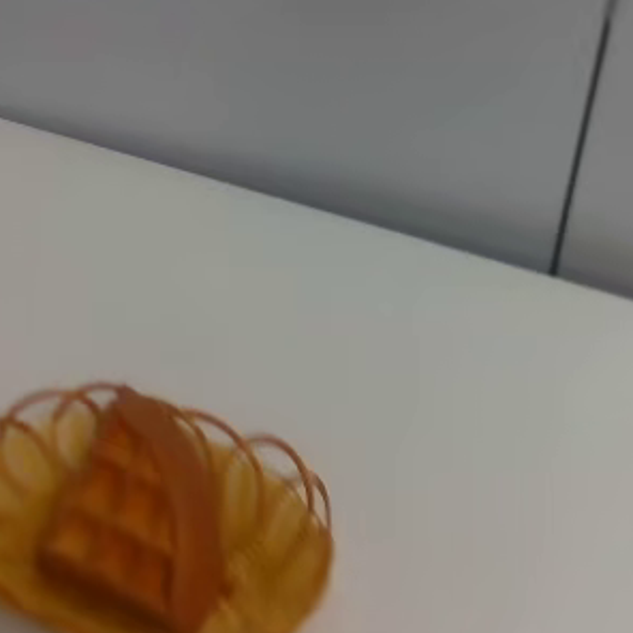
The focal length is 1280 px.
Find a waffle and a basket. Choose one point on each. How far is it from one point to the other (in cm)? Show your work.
Waffle: at (131, 514), depth ≈ 55.1 cm
Basket: at (279, 552), depth ≈ 58.4 cm
Gap across the image ≈ 6.4 cm
Depth gap = 58.4 - 55.1 = 3.3 cm
Total distance = √(gap across the image² + depth gap²) = √(6.4² + 3.3²) = 7.2 cm
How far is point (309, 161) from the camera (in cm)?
77.2
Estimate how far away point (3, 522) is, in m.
0.588
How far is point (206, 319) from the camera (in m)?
0.706
